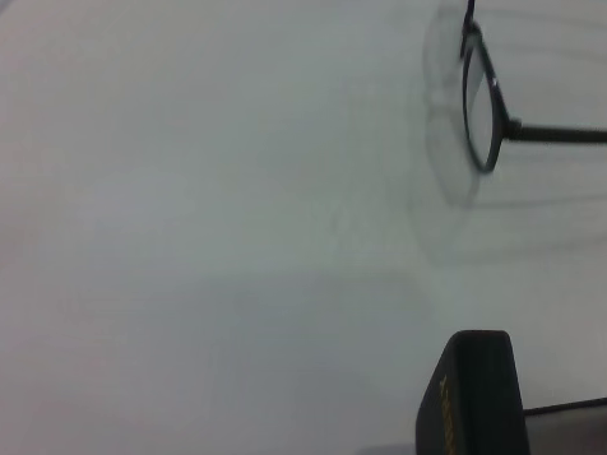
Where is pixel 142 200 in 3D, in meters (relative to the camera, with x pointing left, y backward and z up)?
(0.075, -0.367, 0.013)

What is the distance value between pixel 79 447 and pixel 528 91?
26.9 cm

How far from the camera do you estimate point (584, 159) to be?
1.196ft

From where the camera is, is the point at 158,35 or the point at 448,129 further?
the point at 158,35

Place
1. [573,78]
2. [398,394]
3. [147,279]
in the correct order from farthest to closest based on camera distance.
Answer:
[573,78] > [147,279] > [398,394]

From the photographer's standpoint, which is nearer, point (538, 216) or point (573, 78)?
point (538, 216)

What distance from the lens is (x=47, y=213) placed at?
36.5cm

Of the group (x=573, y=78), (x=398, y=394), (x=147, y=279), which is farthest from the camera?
(x=573, y=78)

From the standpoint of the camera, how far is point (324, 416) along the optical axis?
0.977 feet

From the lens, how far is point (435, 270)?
333mm

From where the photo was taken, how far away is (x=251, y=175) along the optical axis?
1.221 feet

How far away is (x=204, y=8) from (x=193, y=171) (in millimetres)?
121

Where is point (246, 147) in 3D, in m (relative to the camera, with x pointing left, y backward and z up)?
(0.028, -0.383, 0.040)

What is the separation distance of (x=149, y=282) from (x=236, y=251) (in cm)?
4.0

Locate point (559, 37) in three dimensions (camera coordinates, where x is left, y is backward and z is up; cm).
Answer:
(-13.8, -41.7, 10.3)

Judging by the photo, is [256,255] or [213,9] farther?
[213,9]

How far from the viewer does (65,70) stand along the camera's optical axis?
42.1 cm

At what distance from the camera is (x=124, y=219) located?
361 mm

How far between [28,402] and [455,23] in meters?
0.289

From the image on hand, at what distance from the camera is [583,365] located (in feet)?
0.993

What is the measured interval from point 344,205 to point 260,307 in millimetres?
65

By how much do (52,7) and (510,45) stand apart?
0.845 feet

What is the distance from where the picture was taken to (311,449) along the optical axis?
0.291m
